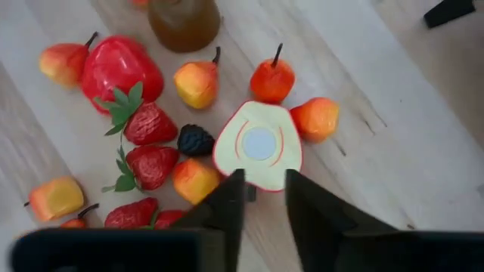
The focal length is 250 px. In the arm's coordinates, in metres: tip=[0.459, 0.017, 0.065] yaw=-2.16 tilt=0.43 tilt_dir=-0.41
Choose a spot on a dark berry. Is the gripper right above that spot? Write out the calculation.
Dark berry: at (195, 143)
Spot straight below the gripper: (265, 171)
Gap right in the image ≈ -0.047 m
Gap up in the image ≈ 0.018 m
Image right, in the arm's axes = (cos(yaw), sin(yaw)) = (cos(-2.16), sin(-2.16)) = (-0.556, -0.831)
Image up, in the arm's axes = (-sin(yaw), cos(yaw)) = (0.831, -0.556)
Move = gap right × image right + gap up × image up = -0.047 × (-0.556, -0.831) + 0.018 × (0.831, -0.556) = (0.041, 0.029) m
Target = tip + move = (0.459, 0.017) + (0.041, 0.029) = (0.500, 0.046) m
Length of the move = √(0.041² + 0.029²) = 0.050 m
Lined up (within 0.02 m)? 0.050 ≥ 0.02, so no
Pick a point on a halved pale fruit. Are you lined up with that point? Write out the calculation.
Halved pale fruit: at (258, 144)
Spot straight below the gripper: (265, 171)
Gap right in the image ≈ -0.005 m
Gap up in the image ≈ 0.016 m
Image right, in the arm's axes = (cos(yaw), sin(yaw)) = (cos(-2.16), sin(-2.16)) = (-0.556, -0.831)
Image up, in the arm's axes = (-sin(yaw), cos(yaw)) = (0.831, -0.556)
Move = gap right × image right + gap up × image up = -0.005 × (-0.556, -0.831) + 0.016 × (0.831, -0.556) = (0.016, -0.005) m
Target = tip + move = (0.459, 0.017) + (0.016, -0.005) = (0.475, 0.012) m
Length of the move = √(0.016² + (-0.005)²) = 0.017 m
Lined up (within 0.02 m)? 0.017 < 0.02, so yes
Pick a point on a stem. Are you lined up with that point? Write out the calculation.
Stem: at (276, 59)
Spot straight below the gripper: (265, 171)
Gap right in the image ≈ 0.007 m
Gap up in the image ≈ 0.066 m
Image right, in the arm's axes = (cos(yaw), sin(yaw)) = (cos(-2.16), sin(-2.16)) = (-0.556, -0.831)
Image up, in the arm's axes = (-sin(yaw), cos(yaw)) = (0.831, -0.556)
Move = gap right × image right + gap up × image up = 0.007 × (-0.556, -0.831) + 0.066 × (0.831, -0.556) = (0.051, -0.043) m
Target = tip + move = (0.459, 0.017) + (0.051, -0.043) = (0.510, -0.026) m
Length of the move = √(0.051² + (-0.043)²) = 0.067 m
Lined up (within 0.02 m)? 0.067 ≥ 0.02, so no
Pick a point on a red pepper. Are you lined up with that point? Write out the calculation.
Red pepper: at (119, 65)
Spot straight below the gripper: (265, 171)
Gap right in the image ≈ -0.100 m
Gap up in the image ≈ 0.071 m
Image right, in the arm's axes = (cos(yaw), sin(yaw)) = (cos(-2.16), sin(-2.16)) = (-0.556, -0.831)
Image up, in the arm's axes = (-sin(yaw), cos(yaw)) = (0.831, -0.556)
Move = gap right × image right + gap up × image up = -0.100 × (-0.556, -0.831) + 0.071 × (0.831, -0.556) = (0.115, 0.044) m
Target = tip + move = (0.459, 0.017) + (0.115, 0.044) = (0.574, 0.061) m
Length of the move = √(0.115² + 0.044²) = 0.123 m
Lined up (within 0.02 m)? 0.123 ≥ 0.02, so no
